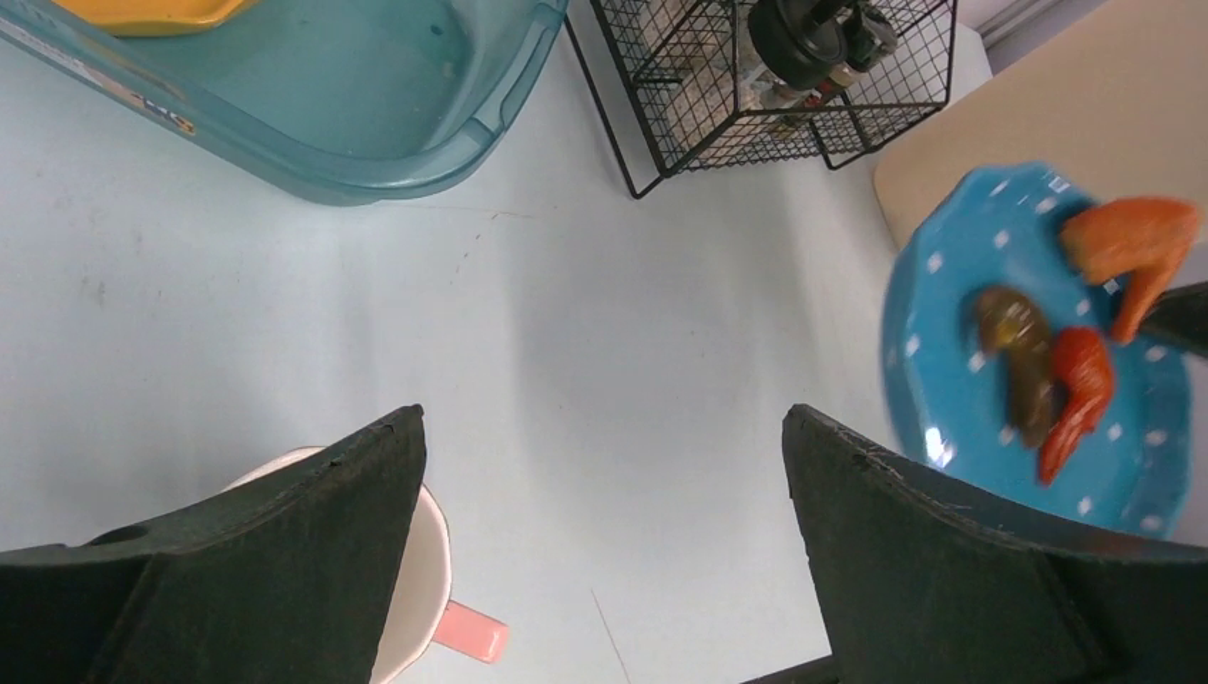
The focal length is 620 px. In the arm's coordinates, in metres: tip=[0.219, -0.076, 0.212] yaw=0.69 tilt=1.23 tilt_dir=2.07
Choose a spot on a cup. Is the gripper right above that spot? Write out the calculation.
Cup: at (429, 619)
Going straight down, the gripper lands at: (418, 486)
Error right in the picture ≈ -0.015 m
Error up in the picture ≈ -0.053 m
Picture right, in the arm's axes = (cos(yaw), sin(yaw)) = (cos(0.69), sin(0.69)) = (0.771, 0.637)
Picture up, in the arm's axes = (-sin(yaw), cos(yaw)) = (-0.637, 0.771)
Move = error right × picture right + error up × picture up = -0.015 × (0.771, 0.637) + (-0.053) × (-0.637, 0.771) = (0.022, -0.050) m
Target = tip + move = (0.219, -0.076) + (0.022, -0.050) = (0.241, -0.126) m
Distance to move = √(0.022² + (-0.050)²) = 0.055 m
Lined up (within 0.02 m)? 0.055 ≥ 0.02, so no
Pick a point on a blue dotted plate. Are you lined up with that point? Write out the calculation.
Blue dotted plate: at (983, 242)
Going straight down, the gripper lands at: (418, 486)
Error right in the picture ≈ 0.201 m
Error up in the picture ≈ 0.101 m
Picture right, in the arm's axes = (cos(yaw), sin(yaw)) = (cos(0.69), sin(0.69)) = (0.771, 0.637)
Picture up, in the arm's axes = (-sin(yaw), cos(yaw)) = (-0.637, 0.771)
Move = error right × picture right + error up × picture up = 0.201 × (0.771, 0.637) + 0.101 × (-0.637, 0.771) = (0.091, 0.206) m
Target = tip + move = (0.219, -0.076) + (0.091, 0.206) = (0.310, 0.130) m
Distance to move = √(0.091² + 0.206²) = 0.225 m
Lined up (within 0.02 m)? 0.225 ≥ 0.02, so no
